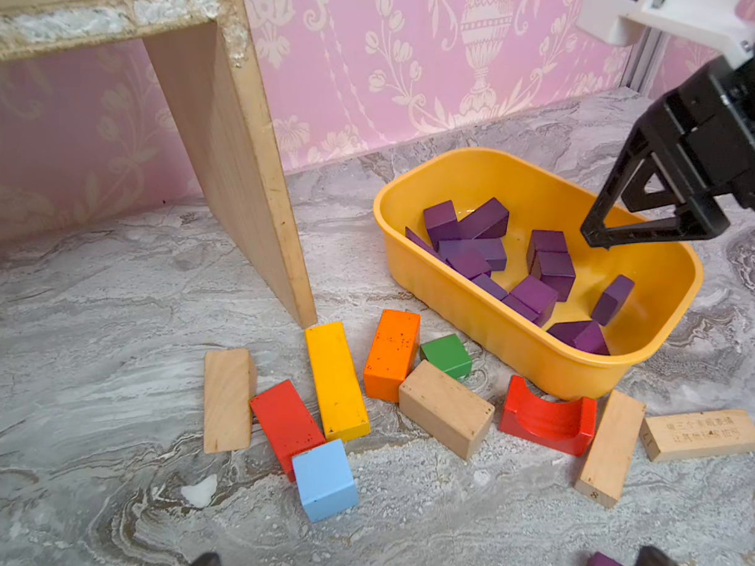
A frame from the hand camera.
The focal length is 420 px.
Query: Is the light-blue cube at (326, 485) too wide to fit between gripper fingers opened all the way to 7.3 cm? True or false?
Result: false
Query: Relative to the shallow yellow-orange plastic storage bin at (469, 174), is the light-blue cube at (326, 485) up or down in the image?
Result: down
Query: The shallow yellow-orange plastic storage bin at (469, 174) is the destination. Which way should the light-blue cube at (326, 485) be pushed: left or right?
Result: right
Query: Destination is the shallow yellow-orange plastic storage bin at (469, 174). Moving the light-blue cube at (326, 485) there: closer to the camera or farther from the camera?
Result: farther
